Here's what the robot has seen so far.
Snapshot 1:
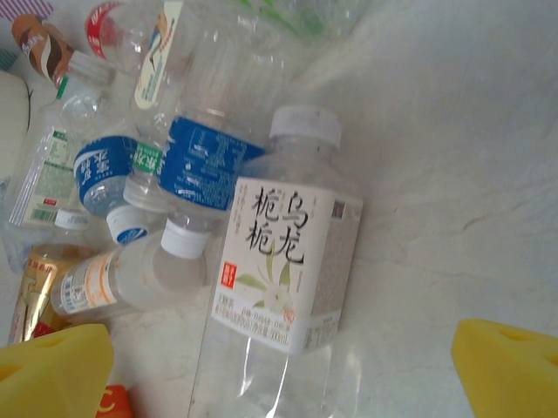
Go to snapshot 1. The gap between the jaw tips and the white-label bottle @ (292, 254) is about 7.5 cm.
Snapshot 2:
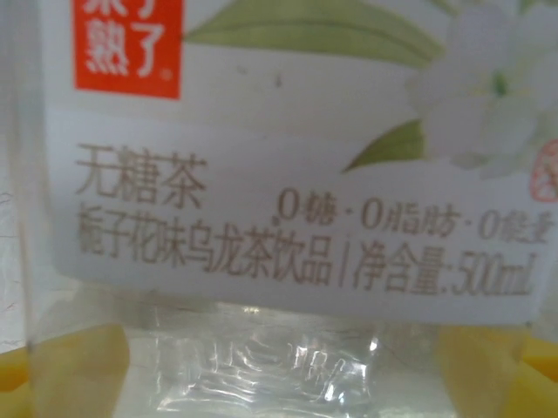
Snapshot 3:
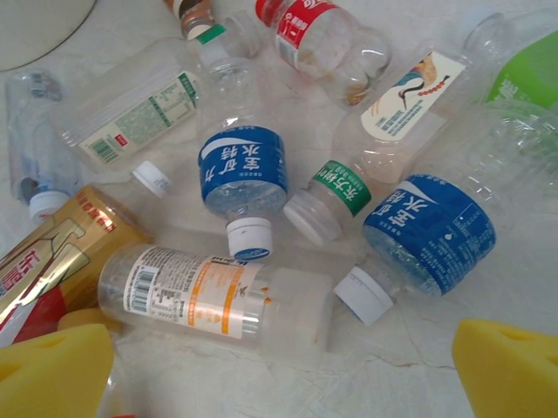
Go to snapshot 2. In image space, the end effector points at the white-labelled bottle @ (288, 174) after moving up.
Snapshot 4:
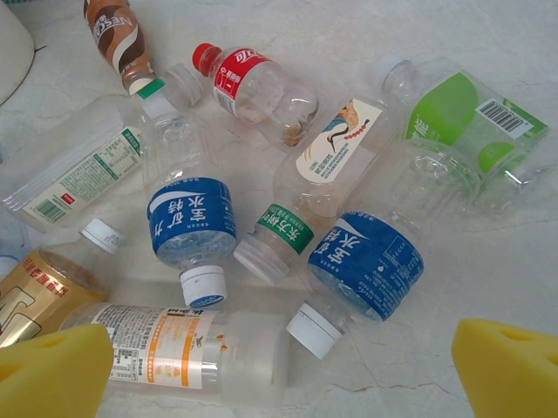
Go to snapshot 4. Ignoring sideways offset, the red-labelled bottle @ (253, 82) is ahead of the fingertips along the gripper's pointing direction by 24.3 cm.
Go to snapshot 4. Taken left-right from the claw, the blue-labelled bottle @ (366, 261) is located 5.2 cm to the right.
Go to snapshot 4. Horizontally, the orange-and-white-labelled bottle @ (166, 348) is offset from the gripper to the left.
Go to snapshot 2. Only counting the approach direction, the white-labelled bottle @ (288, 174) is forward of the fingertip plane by 0.8 cm.
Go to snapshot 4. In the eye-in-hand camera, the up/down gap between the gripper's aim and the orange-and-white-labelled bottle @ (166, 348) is 9.5 cm down.
